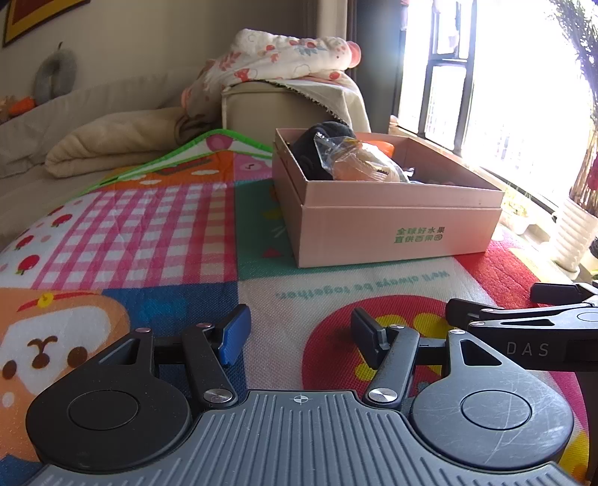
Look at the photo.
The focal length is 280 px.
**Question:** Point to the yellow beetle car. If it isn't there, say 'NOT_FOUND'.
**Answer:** NOT_FOUND

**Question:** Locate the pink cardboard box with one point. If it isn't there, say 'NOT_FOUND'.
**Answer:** (x=400, y=232)

